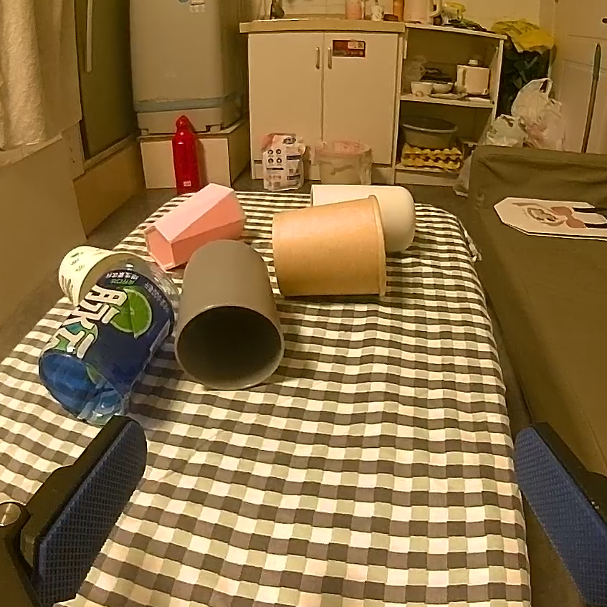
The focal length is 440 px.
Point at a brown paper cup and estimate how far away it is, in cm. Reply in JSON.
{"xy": [326, 250], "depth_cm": 34.4}
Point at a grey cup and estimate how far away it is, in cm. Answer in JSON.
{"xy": [226, 337], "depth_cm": 32.3}
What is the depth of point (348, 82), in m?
1.867
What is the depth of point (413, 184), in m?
2.091
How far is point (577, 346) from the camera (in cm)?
64.6
